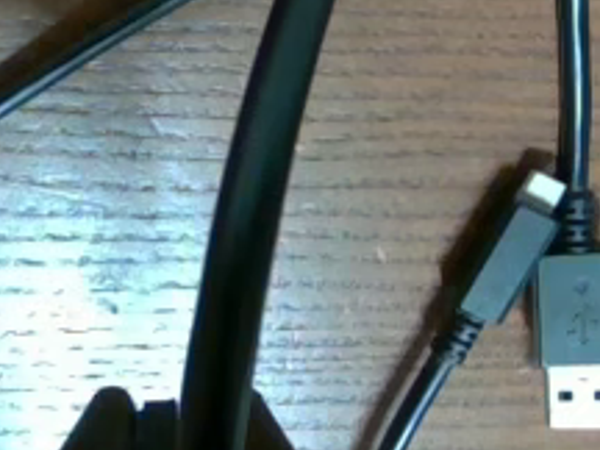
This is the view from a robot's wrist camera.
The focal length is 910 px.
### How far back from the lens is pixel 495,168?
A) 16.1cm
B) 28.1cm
A)

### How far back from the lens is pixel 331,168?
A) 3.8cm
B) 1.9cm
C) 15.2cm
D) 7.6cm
C)

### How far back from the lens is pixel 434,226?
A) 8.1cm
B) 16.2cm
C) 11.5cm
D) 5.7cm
B)

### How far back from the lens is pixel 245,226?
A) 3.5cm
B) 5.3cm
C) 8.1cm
C)

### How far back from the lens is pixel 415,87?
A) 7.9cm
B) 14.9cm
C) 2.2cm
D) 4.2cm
B)

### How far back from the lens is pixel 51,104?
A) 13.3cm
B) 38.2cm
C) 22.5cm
A)

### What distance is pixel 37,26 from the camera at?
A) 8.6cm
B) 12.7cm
B)

